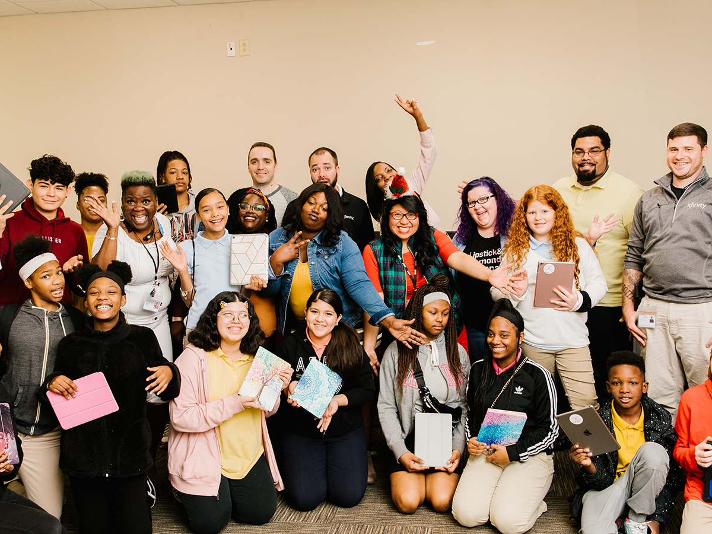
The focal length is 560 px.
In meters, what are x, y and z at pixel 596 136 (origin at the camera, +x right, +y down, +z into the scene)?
(1.52, -0.83, 3.70)

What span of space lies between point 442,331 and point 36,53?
199 inches

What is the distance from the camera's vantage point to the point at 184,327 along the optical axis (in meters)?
3.43

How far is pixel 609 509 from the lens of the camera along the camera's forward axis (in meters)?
2.71

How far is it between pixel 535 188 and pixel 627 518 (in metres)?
1.73

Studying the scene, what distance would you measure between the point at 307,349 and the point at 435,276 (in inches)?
33.0

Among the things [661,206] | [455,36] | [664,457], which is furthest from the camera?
[455,36]

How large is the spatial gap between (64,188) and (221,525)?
203cm

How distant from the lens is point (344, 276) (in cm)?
320

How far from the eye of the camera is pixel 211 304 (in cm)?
287

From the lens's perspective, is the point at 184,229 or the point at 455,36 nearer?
the point at 184,229

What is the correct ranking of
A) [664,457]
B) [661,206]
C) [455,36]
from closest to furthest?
[664,457], [661,206], [455,36]

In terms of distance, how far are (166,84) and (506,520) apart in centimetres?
480

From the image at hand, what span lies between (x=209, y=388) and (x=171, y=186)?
1323mm

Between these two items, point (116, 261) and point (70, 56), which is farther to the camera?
point (70, 56)

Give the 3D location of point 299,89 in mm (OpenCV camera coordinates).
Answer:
(-544, -1685, 5348)

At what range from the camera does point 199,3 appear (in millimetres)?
5315

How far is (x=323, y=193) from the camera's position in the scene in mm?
3233

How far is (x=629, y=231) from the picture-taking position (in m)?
3.65

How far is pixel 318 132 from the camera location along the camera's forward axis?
5.37 metres

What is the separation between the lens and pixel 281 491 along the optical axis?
310 cm

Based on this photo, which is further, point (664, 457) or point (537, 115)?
point (537, 115)

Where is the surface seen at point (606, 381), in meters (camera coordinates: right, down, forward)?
(1.30, 0.60, 3.03)
